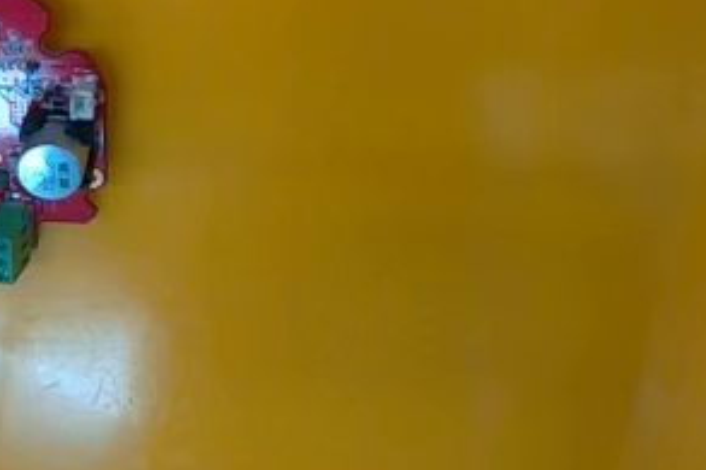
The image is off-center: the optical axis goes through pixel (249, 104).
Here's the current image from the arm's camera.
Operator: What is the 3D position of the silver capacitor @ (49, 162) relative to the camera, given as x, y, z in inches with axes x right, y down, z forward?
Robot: (-1.8, 0.5, 8.8)
